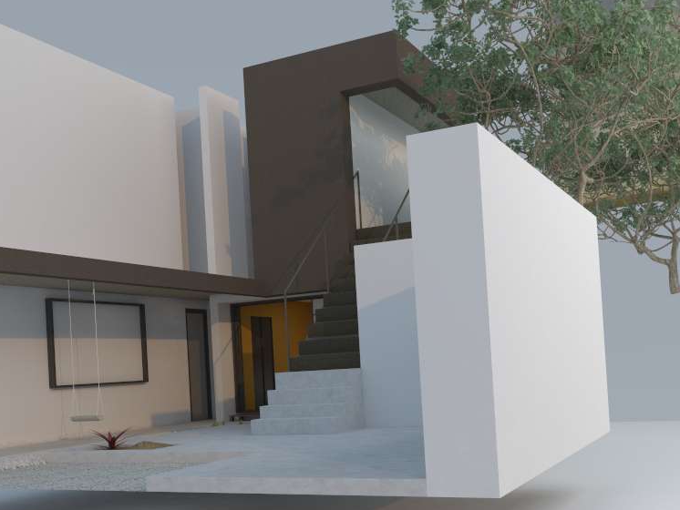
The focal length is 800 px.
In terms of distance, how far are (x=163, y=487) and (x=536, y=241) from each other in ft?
11.3

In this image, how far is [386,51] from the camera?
12493mm

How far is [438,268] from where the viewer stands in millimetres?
5171

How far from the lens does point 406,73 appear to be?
1167 cm

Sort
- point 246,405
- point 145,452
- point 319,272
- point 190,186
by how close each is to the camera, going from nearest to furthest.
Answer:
point 145,452 → point 319,272 → point 246,405 → point 190,186

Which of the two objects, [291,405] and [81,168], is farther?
[81,168]

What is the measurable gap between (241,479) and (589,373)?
3.79 m

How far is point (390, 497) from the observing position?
348 inches

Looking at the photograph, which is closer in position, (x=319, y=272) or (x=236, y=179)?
(x=319, y=272)

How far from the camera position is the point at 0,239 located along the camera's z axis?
11153 millimetres

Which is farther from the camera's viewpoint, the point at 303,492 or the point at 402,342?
the point at 402,342

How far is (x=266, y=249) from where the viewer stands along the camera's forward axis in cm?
1316

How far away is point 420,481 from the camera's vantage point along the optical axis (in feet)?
16.7

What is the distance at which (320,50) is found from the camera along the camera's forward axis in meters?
13.0

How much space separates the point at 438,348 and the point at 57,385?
7.99 metres

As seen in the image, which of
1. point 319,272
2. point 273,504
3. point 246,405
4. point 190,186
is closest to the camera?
point 273,504

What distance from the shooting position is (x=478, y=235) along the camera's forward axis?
5.07 meters

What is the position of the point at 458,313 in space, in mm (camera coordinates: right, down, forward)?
(750, 372, 5080)

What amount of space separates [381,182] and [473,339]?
9.00m

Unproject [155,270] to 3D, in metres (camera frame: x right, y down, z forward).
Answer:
(-2.45, 0.22, 10.86)

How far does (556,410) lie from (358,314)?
3.87 m

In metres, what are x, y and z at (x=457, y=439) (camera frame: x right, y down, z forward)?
(0.74, 1.17, 5.00)

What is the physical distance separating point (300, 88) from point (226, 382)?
5040mm
